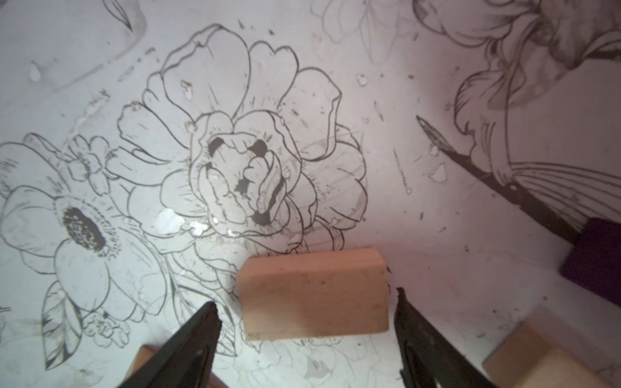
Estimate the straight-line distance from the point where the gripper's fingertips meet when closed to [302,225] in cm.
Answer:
3.6

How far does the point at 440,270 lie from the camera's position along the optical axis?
0.097 metres

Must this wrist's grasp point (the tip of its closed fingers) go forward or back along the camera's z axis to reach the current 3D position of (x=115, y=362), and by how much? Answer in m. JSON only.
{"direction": "forward", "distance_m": 0.019}

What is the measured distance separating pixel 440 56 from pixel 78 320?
0.203 meters

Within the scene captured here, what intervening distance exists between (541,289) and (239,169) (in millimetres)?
141

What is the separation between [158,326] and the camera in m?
0.109

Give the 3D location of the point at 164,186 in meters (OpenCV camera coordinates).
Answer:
(-0.063, -0.001, 0.097)

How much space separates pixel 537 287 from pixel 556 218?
0.029 meters

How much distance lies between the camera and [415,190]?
9.2 centimetres

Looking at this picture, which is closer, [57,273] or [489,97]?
[489,97]

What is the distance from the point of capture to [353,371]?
108 millimetres

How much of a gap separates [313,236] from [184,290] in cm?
6.8

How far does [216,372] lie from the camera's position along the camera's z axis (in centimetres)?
11.2

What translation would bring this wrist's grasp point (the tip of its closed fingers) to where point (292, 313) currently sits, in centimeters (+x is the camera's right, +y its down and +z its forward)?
(-0.6, -0.4, -0.6)

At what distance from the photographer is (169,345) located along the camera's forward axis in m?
0.071

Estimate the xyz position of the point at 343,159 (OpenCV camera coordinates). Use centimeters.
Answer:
(1.6, -1.2, 9.2)

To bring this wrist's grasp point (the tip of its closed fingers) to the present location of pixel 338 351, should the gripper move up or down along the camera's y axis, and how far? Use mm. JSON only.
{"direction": "down", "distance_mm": 23}

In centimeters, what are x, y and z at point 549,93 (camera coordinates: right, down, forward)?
(9.3, -3.4, 8.4)

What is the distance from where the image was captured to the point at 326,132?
0.296 feet

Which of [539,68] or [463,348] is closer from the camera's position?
[539,68]

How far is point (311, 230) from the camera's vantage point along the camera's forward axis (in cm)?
9.7

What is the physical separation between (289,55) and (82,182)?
0.107 metres

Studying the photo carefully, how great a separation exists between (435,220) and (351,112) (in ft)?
0.184

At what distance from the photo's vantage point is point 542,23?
0.262 ft
